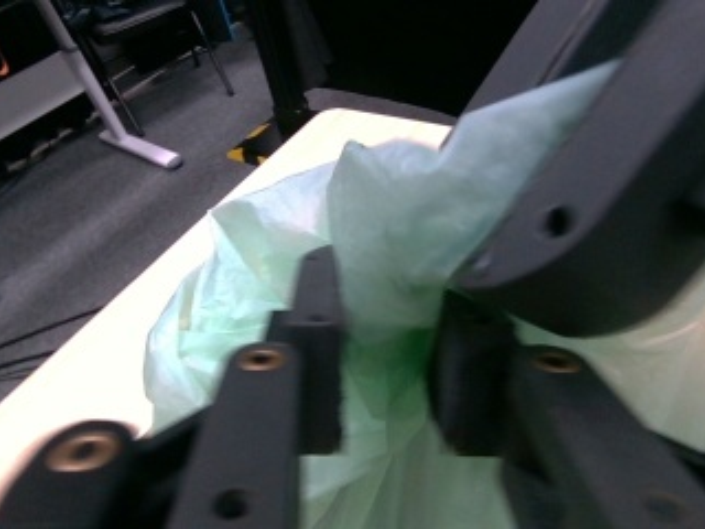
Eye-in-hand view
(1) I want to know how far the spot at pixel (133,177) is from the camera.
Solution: 1.734 m
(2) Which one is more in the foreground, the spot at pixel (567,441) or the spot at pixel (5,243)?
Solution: The spot at pixel (567,441)
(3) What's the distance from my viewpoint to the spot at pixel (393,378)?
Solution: 0.103 m
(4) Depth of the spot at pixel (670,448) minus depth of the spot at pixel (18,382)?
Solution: -1.105 m
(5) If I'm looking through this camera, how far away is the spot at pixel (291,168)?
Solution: 0.501 m
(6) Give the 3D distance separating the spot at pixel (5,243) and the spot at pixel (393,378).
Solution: 1.883 m
